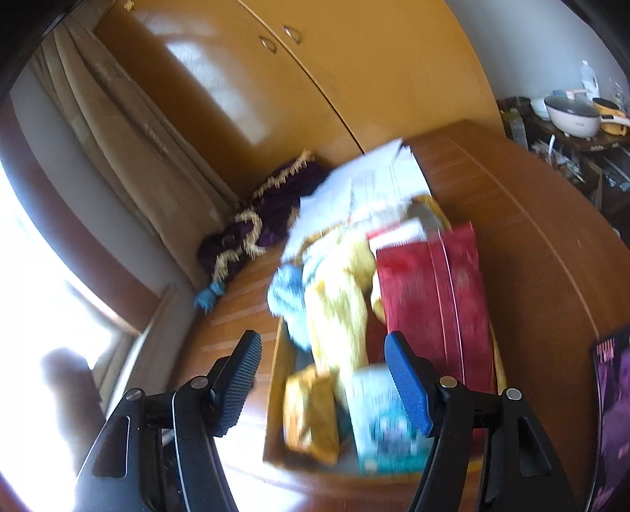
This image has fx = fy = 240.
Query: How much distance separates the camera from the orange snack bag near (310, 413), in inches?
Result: About 6.4 in.
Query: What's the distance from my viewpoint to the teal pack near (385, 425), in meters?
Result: Somewhere near 0.123 m.
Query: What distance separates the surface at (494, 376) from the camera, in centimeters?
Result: Around 12.2 cm.
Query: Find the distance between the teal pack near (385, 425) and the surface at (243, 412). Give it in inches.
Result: Estimated: 8.3 in.
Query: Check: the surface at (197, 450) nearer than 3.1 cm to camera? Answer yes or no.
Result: No
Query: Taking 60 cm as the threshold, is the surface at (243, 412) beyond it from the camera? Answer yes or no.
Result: No
